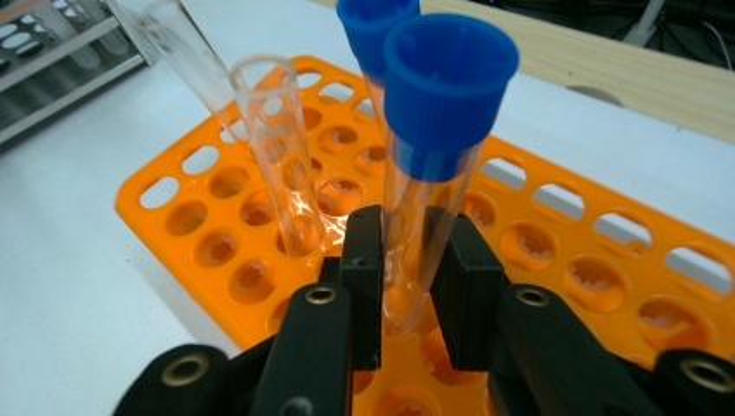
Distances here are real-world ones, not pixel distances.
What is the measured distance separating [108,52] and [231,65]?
0.10 metres

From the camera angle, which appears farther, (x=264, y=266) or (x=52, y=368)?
(x=52, y=368)

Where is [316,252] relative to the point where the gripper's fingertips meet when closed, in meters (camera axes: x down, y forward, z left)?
(0.007, 0.024, 0.027)

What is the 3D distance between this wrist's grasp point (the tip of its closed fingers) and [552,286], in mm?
53

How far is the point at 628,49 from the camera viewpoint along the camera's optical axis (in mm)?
280

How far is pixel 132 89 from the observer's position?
292mm

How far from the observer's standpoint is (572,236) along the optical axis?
0.13 meters

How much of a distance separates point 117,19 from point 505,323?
0.33 m

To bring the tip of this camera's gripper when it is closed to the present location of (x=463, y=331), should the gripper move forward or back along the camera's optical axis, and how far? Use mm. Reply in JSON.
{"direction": "back", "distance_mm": 35}

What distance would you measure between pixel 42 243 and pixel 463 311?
0.822ft

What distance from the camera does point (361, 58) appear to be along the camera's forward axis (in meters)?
0.07

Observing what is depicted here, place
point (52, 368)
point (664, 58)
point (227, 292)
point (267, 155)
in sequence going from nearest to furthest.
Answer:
point (267, 155) < point (227, 292) < point (52, 368) < point (664, 58)

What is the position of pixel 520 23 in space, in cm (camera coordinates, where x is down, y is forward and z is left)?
(-15.6, 31.4, -13.0)

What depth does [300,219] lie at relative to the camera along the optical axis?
0.12m

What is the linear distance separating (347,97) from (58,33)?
0.723 feet

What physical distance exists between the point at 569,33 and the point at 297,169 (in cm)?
29.4

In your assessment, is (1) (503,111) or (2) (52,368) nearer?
(2) (52,368)

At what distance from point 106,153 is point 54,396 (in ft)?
0.50

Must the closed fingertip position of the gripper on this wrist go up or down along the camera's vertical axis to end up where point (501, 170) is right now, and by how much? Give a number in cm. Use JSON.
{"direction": "up", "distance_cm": 2.5}

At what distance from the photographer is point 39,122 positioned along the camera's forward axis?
28.2 cm

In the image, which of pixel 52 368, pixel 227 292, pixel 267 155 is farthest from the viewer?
pixel 52 368

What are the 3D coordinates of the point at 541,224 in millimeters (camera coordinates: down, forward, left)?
(5, 131, -61)

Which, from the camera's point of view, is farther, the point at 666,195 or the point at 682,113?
the point at 682,113

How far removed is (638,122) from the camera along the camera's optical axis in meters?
0.21

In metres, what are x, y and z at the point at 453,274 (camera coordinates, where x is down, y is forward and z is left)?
(0.014, 0.079, -0.018)

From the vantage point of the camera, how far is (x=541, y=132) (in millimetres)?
217

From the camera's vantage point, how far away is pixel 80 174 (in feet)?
0.80
